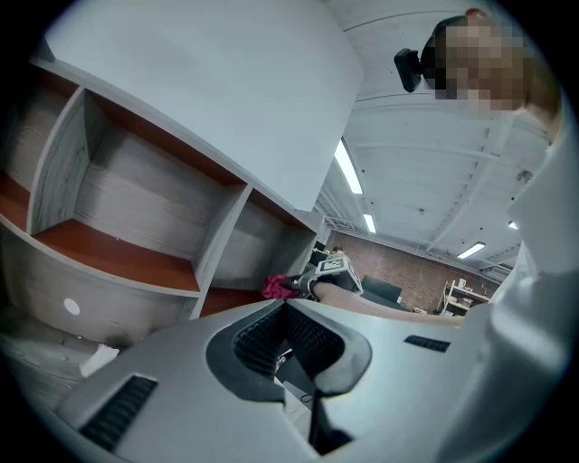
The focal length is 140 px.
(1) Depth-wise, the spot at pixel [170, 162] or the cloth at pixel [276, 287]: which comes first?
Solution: spot at pixel [170, 162]
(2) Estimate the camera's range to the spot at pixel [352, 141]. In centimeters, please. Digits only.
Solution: 173.5
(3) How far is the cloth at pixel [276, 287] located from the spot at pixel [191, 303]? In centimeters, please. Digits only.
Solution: 20.9
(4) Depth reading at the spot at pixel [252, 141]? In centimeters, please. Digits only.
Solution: 32.5
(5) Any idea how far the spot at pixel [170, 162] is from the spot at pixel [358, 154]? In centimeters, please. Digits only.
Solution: 246.9
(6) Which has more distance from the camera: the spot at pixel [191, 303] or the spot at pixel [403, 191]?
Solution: spot at pixel [403, 191]
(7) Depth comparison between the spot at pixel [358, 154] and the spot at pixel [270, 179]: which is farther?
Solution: spot at pixel [358, 154]
